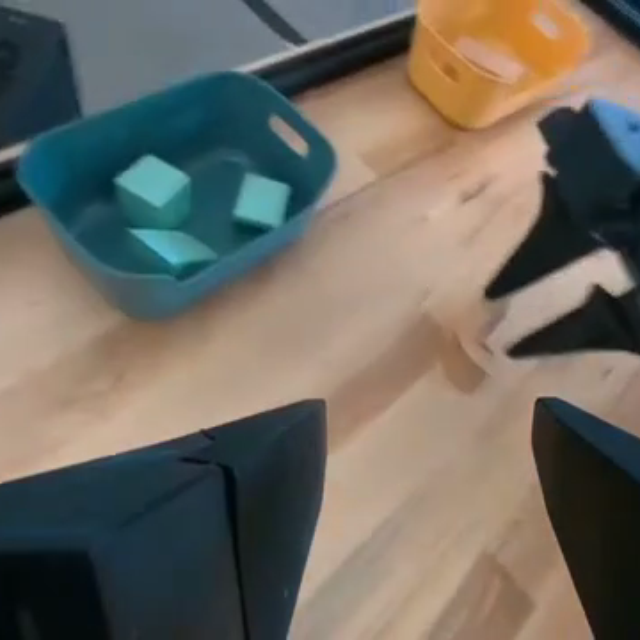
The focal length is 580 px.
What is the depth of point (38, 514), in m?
0.05
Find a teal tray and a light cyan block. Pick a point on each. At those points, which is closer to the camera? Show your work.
Teal tray: at (219, 125), depth ≈ 37.1 cm
Light cyan block: at (152, 185), depth ≈ 32.7 cm
Depths: 32.7 < 37.1
Answer: light cyan block
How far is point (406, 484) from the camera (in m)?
0.32
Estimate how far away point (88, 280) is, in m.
0.31
